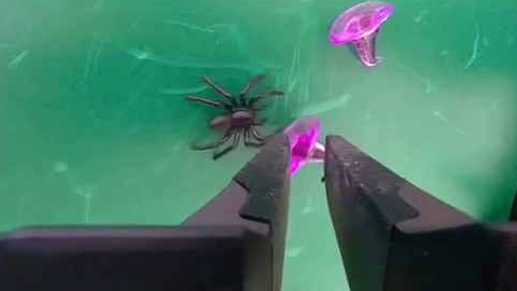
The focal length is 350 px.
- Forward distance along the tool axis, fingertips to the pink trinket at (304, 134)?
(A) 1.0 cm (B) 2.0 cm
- (B) 2.0 cm
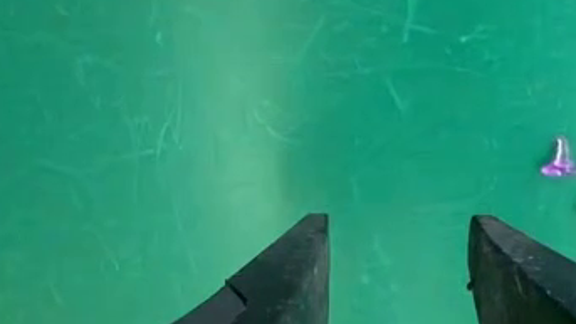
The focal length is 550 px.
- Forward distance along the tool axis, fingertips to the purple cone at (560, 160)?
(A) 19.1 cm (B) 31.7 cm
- (A) 19.1 cm
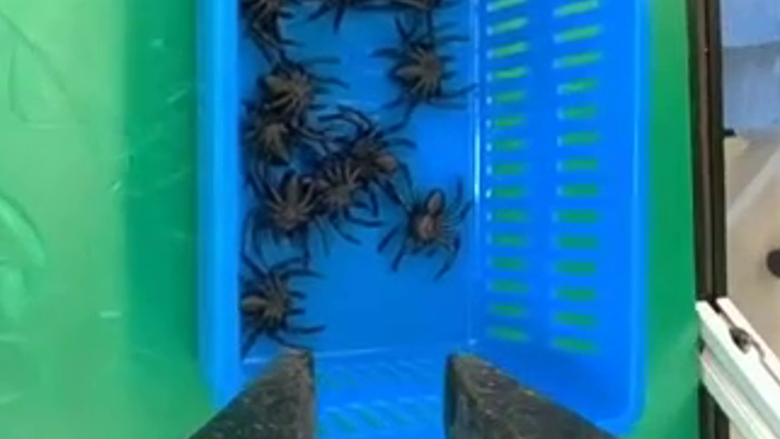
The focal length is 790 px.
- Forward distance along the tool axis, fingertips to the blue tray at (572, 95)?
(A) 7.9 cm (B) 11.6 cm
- (B) 11.6 cm
